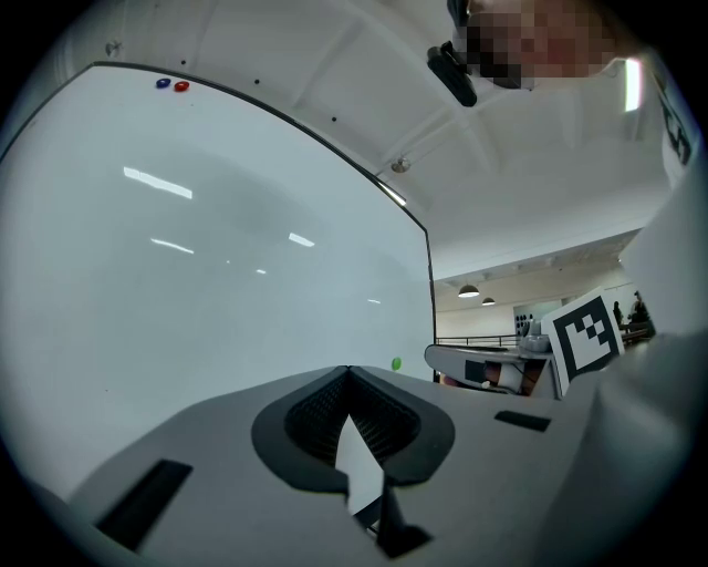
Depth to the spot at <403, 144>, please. roughly 178 cm
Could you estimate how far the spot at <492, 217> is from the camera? roughly 194 cm
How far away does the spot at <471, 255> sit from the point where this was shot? roughly 218 cm
